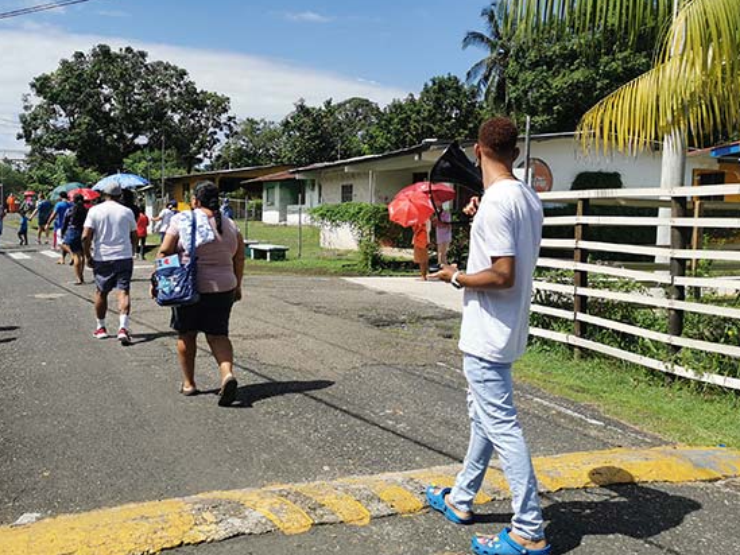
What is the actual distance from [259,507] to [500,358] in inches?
56.8

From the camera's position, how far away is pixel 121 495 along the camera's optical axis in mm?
3962

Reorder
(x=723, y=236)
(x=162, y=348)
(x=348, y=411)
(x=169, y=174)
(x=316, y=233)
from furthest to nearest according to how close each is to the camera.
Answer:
1. (x=169, y=174)
2. (x=316, y=233)
3. (x=723, y=236)
4. (x=162, y=348)
5. (x=348, y=411)

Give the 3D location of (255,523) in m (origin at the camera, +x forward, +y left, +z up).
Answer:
(3.60, 0.55, -1.18)

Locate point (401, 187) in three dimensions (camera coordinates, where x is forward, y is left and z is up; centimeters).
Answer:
(2749, -112, 330)

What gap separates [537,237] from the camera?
11.3 ft

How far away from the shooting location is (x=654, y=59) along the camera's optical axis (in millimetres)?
7273

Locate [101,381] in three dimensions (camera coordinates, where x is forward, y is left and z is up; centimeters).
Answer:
(641, 232, -90)

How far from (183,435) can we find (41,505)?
1.27m

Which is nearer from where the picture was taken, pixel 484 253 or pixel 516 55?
pixel 484 253

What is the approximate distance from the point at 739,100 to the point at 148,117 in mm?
51541

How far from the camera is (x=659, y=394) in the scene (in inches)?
254

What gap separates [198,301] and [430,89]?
40431mm

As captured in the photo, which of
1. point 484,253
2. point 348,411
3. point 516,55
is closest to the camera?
point 484,253

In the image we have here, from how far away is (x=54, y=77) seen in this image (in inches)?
2011

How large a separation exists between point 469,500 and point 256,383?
3.19 metres

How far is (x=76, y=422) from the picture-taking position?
5241 millimetres

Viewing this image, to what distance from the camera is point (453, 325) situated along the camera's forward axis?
10410mm

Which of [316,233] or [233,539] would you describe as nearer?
[233,539]

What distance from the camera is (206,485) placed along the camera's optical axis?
13.5ft

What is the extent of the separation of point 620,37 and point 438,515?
20.3 ft

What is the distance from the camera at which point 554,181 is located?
2376cm

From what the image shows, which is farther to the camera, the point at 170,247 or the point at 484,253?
the point at 170,247
